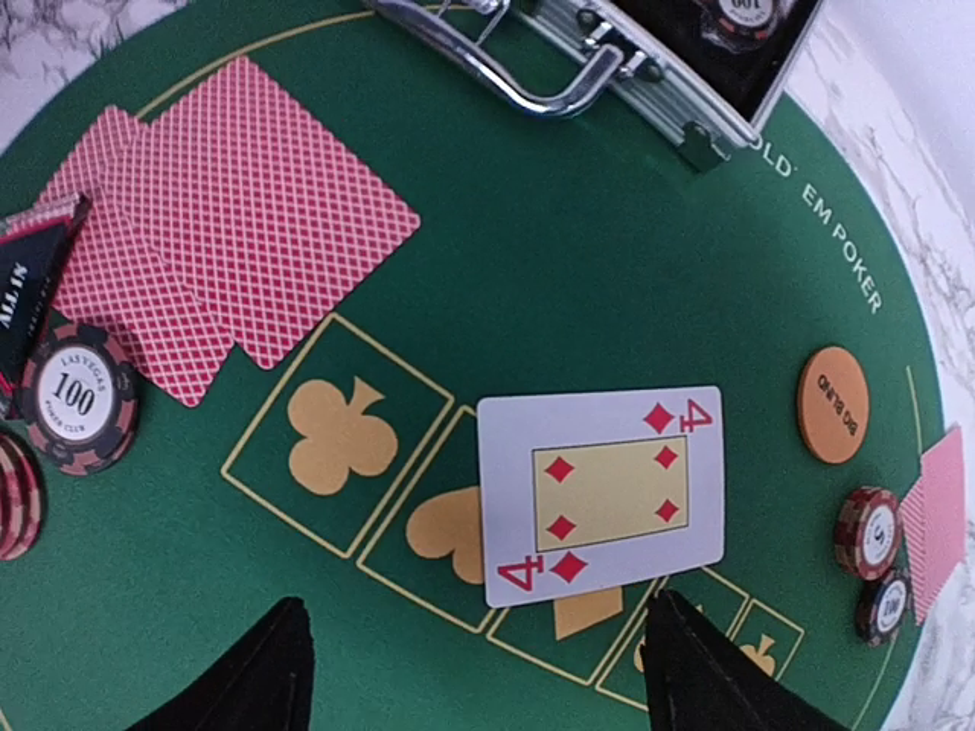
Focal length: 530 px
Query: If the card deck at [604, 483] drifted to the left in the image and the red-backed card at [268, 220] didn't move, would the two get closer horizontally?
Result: yes
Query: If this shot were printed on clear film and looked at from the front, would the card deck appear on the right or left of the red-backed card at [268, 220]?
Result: right
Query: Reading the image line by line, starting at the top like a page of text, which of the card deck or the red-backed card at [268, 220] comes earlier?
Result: the red-backed card
